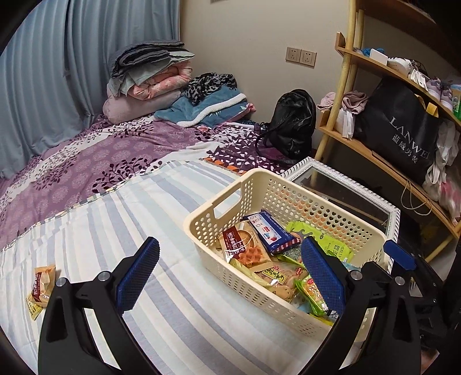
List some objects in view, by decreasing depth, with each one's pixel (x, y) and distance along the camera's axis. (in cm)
blue folded blanket: [220, 106]; 98.1 cm
pink pillow: [123, 108]; 92.1 cm
black backpack: [291, 128]; 68.7 cm
cream plastic basket: [287, 201]; 31.7 cm
packaged waffle: [241, 242]; 27.1 cm
packaged waffle: [276, 240]; 26.6 cm
green snack bag: [332, 246]; 26.6 cm
packaged waffle: [283, 275]; 22.3 cm
packaged waffle: [307, 286]; 19.3 cm

